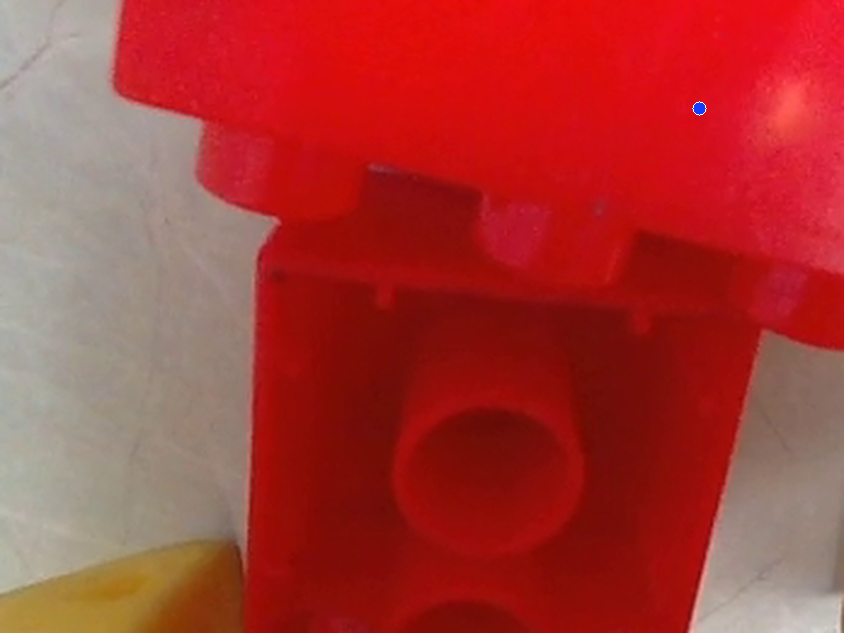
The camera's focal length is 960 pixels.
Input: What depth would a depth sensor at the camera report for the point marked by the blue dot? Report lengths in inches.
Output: 1.8 inches.
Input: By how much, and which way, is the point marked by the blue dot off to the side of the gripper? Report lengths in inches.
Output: Right: 0.3 inches.
